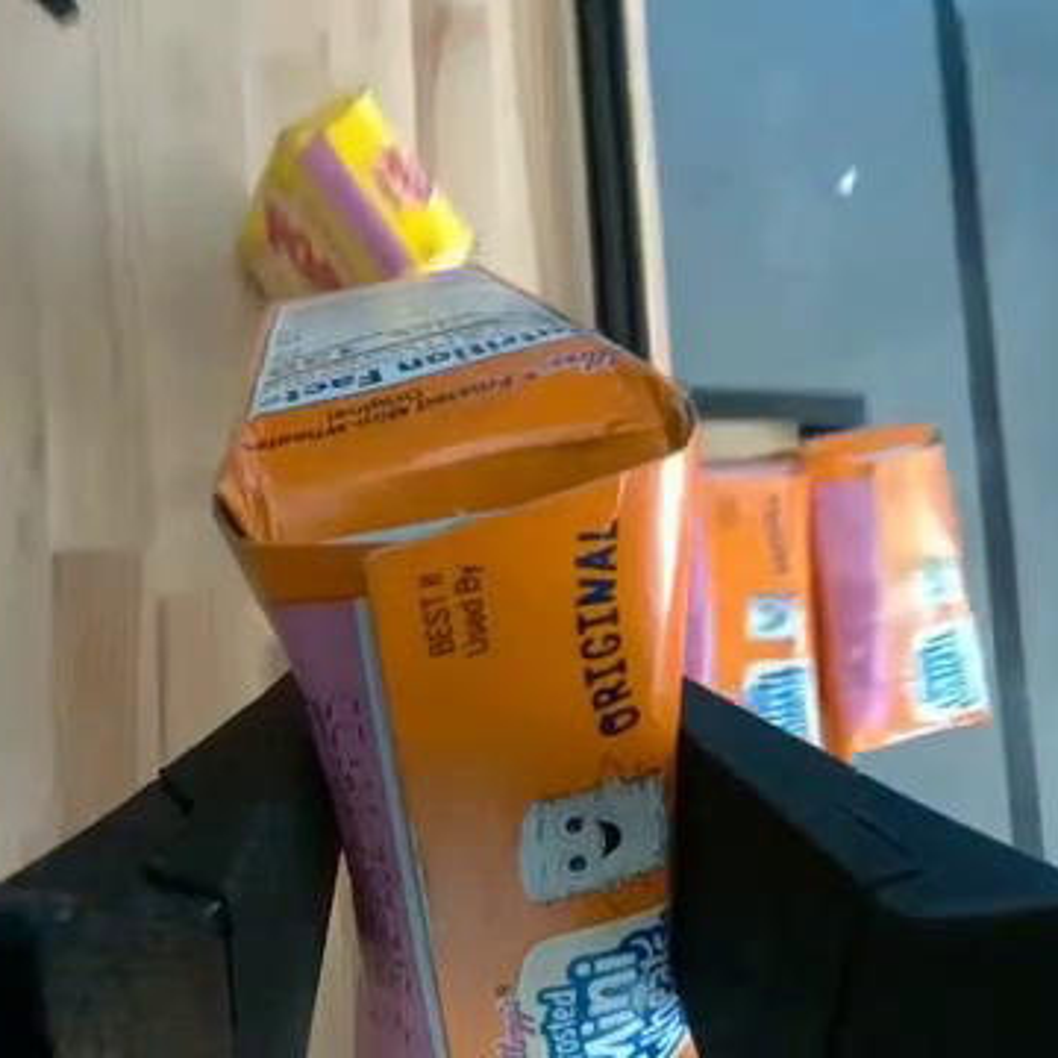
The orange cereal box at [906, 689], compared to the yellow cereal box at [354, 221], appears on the right side in the image.
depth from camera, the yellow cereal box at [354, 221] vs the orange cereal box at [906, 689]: farther
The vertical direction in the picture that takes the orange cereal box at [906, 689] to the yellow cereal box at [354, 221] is up.
